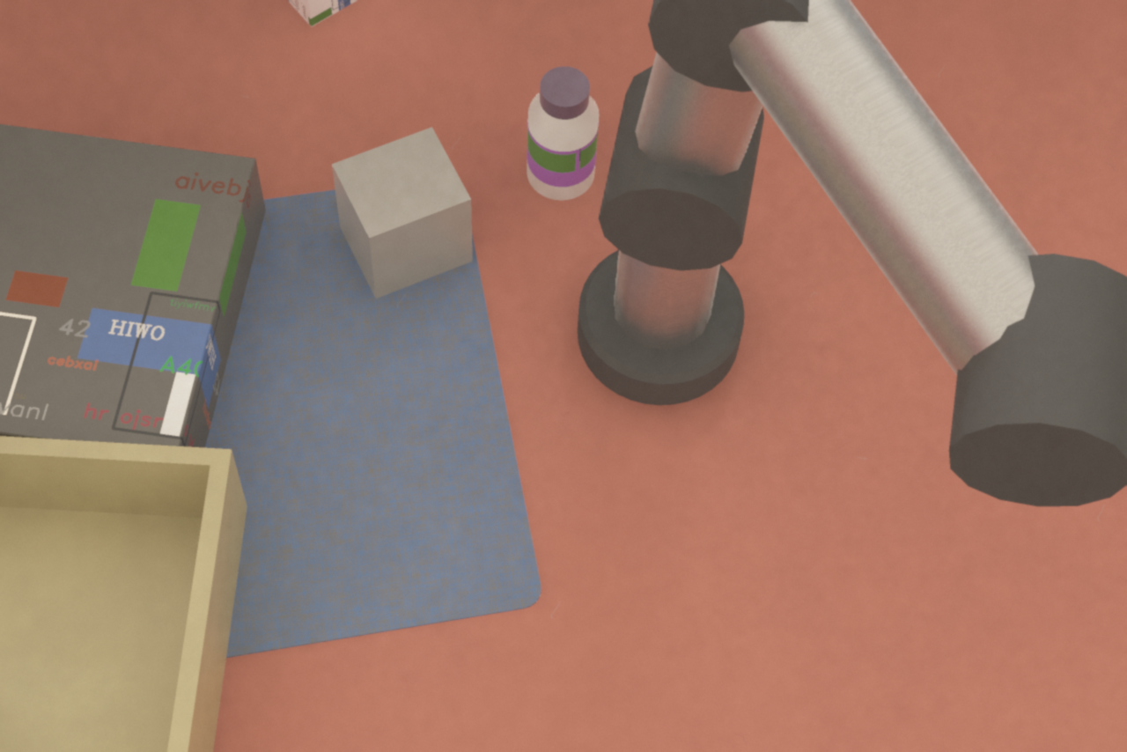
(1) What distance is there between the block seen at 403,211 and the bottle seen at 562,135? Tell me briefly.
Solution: It's about 11.1 centimetres.
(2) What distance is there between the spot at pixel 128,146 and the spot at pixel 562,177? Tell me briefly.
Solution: It comes to 26.4 centimetres.
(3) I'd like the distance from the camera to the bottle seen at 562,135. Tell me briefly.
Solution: The camera is 118.0 centimetres from the bottle seen at 562,135.
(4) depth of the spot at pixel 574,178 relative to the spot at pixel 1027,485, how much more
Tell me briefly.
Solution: Depth difference is 38.5 centimetres.
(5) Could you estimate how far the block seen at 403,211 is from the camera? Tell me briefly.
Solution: Maybe 114.6 centimetres.
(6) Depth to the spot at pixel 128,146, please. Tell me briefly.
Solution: Somewhere near 117.5 centimetres.
